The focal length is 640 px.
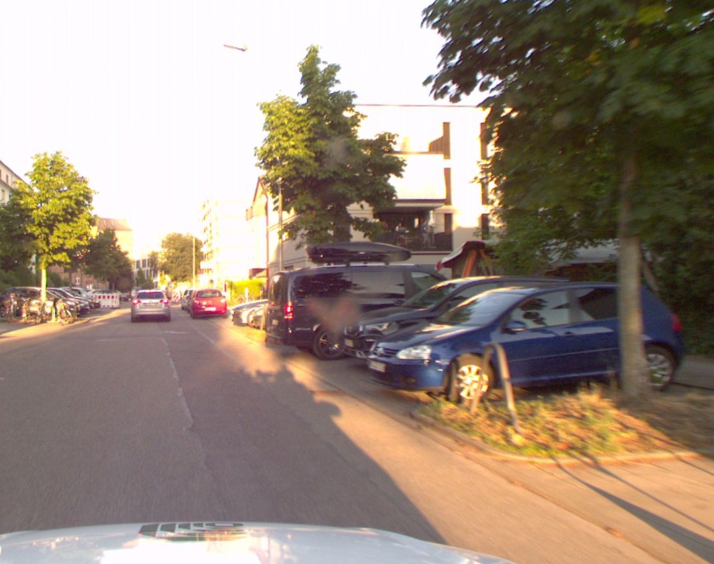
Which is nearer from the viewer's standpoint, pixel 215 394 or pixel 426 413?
pixel 426 413

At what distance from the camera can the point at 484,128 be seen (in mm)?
7566

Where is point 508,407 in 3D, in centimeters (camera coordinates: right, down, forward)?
(158, 141, 800)

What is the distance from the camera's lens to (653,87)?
718 centimetres

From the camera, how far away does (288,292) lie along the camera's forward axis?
13230 mm

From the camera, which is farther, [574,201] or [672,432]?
[574,201]

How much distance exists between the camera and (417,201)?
40.6 meters

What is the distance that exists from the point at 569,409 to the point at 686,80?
3.37m

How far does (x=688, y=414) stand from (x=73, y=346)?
527 inches

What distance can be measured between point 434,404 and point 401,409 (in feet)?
2.30

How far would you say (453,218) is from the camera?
43.8m

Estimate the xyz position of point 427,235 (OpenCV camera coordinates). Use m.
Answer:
(3.71, -2.81, 41.79)

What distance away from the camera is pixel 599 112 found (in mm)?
6649

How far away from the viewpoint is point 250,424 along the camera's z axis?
7.11m

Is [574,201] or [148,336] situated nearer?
[574,201]

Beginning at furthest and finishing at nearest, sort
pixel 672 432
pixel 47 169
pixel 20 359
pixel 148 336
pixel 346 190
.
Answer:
pixel 47 169 → pixel 148 336 → pixel 346 190 → pixel 20 359 → pixel 672 432

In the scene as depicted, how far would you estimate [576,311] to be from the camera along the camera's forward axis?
942 cm

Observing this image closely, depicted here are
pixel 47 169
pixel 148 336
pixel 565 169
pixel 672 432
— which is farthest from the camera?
pixel 47 169

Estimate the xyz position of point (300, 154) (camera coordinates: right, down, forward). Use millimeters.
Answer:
(-1666, -3413, 17565)

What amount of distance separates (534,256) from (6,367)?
45.9 feet

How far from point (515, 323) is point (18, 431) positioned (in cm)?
618

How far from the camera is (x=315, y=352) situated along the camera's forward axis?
1338 cm

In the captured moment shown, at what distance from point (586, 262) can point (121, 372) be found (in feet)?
55.9
